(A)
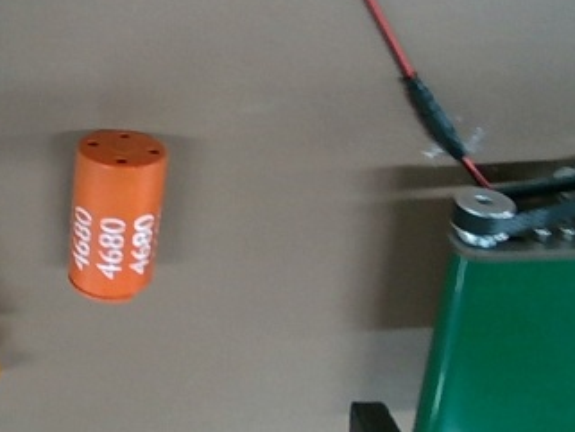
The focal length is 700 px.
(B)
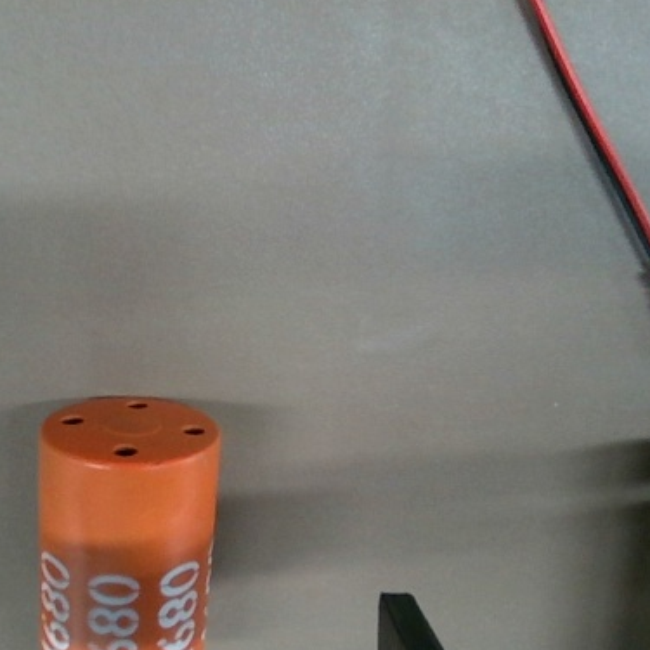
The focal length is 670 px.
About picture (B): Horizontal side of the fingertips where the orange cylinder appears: left
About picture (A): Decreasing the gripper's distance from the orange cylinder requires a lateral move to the left.
